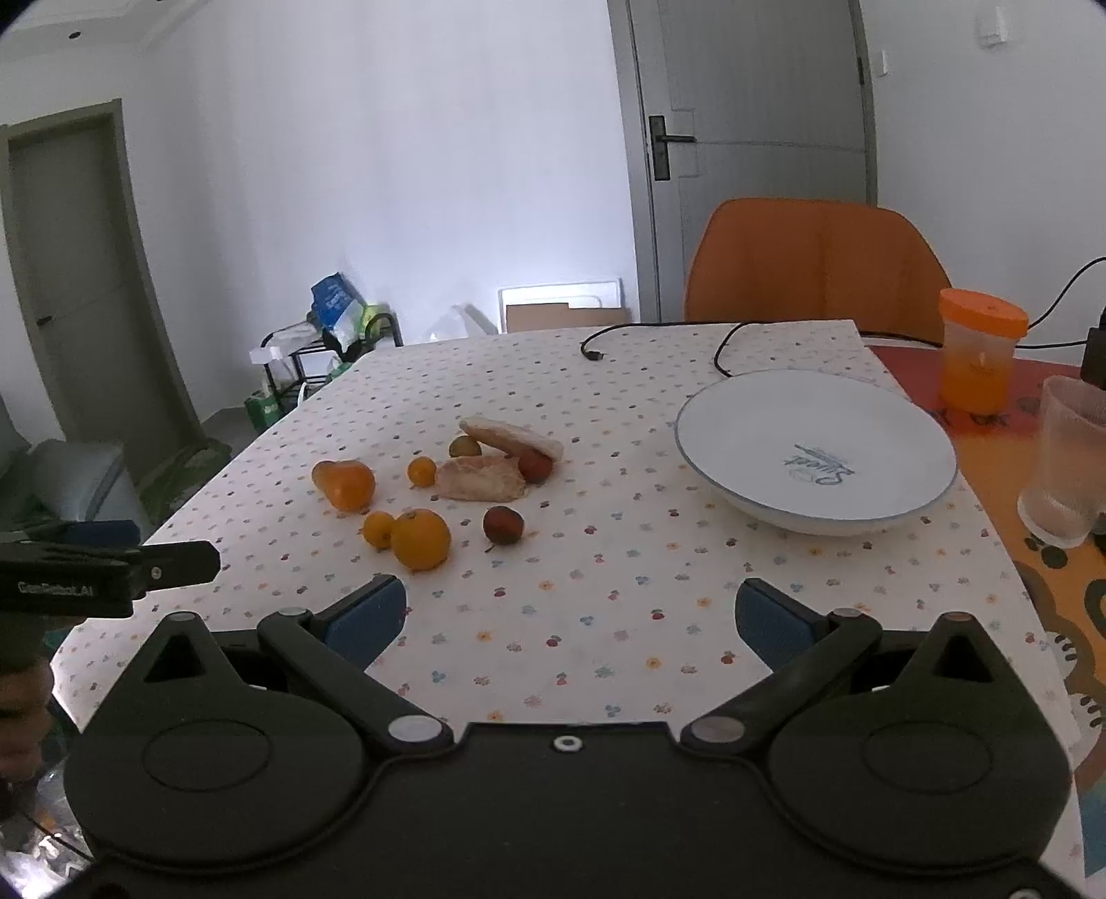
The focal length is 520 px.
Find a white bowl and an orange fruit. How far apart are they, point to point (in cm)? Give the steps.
White bowl: at (820, 453), depth: about 36.6 cm
Orange fruit: at (420, 535), depth: about 30.6 cm
Difference across the image: about 28.8 cm
Depth difference = 36.6 - 30.6 = 6.0 cm
Total distance = sqrt(difference across the image^2 + depth difference^2) = sqrt(28.8^2 + 6.0^2) = 29.4 cm
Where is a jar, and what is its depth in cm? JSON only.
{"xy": [985, 326], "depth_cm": 35.0}
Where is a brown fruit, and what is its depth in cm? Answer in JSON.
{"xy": [504, 525], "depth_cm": 32.1}
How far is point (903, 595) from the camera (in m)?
0.243
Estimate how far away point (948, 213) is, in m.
0.976
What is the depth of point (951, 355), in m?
0.403
